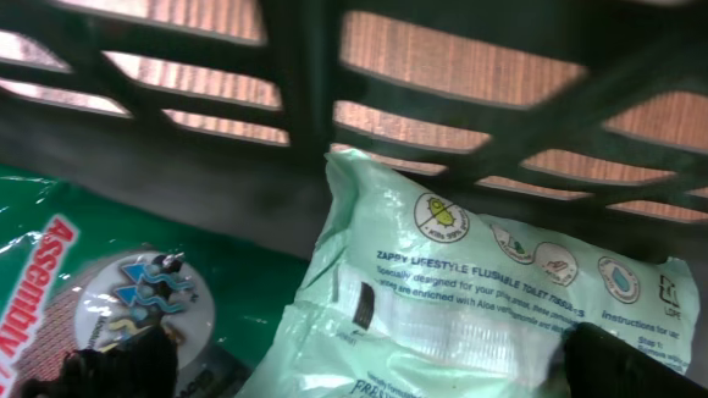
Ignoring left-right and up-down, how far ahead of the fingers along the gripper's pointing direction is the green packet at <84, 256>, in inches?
The green packet at <84, 256> is 0.7 in ahead.
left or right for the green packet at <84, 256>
Should be left.
